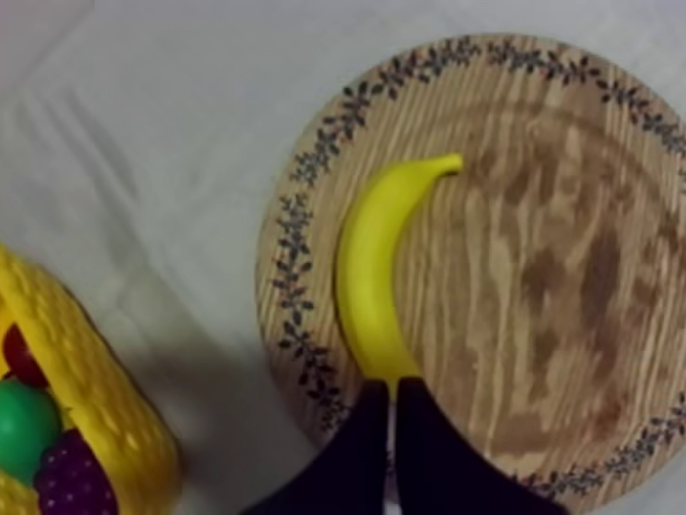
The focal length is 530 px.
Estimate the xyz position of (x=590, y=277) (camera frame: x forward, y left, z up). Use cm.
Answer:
(31.0, -15.7, -1.2)

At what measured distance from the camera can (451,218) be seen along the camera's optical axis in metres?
0.33

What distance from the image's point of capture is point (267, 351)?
12.92 inches

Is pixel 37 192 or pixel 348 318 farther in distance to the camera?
pixel 37 192

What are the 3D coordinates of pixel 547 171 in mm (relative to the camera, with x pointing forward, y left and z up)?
(323, -132, 56)

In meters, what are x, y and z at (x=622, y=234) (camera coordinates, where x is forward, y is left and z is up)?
(0.310, -0.181, 0.015)

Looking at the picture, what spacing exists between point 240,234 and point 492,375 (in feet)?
0.62

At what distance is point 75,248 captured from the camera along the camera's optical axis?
37.1cm

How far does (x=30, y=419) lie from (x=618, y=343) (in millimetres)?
404

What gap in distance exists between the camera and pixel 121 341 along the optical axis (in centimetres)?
35.5

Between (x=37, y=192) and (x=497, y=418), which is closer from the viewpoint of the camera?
(x=497, y=418)

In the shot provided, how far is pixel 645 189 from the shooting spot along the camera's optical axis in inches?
12.16

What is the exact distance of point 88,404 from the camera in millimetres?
239

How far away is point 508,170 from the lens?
1.075ft

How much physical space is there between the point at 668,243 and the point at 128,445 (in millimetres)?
348

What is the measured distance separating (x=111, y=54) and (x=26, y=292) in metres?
0.23

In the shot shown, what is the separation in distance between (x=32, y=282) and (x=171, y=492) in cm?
15.1

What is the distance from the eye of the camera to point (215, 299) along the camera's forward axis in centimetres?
34.9

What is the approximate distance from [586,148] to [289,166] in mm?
197

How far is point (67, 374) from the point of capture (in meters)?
0.24
